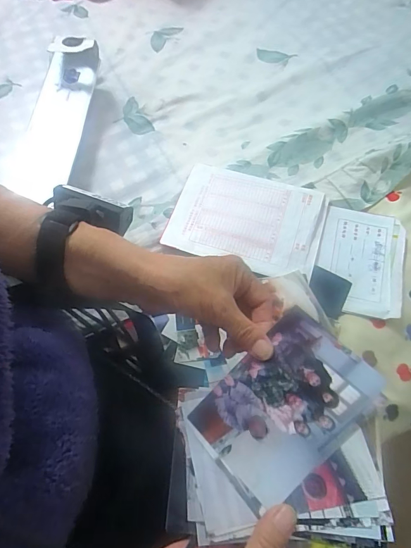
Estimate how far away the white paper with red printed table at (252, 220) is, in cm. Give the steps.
Edges: (175, 204), (319, 241)
Actual size ~ 19.4 cm
Size in the image = sqrt((319 - 175)**2 + (241 - 204)**2) = 149 px
Focal length ~ 370 px
Depth = focal length * actual size / size in the image = 370 * 19.4 / 149 = 48.2 cm
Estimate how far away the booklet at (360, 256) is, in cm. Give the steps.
Edges: (362, 212), (362, 316)
Actual size ~ 13.0 cm
Size in the image = 316 - 212 = 104 px
Depth = focal length * actual size / size in the image = 370 * 13.0 / 104 = 46.2 cm
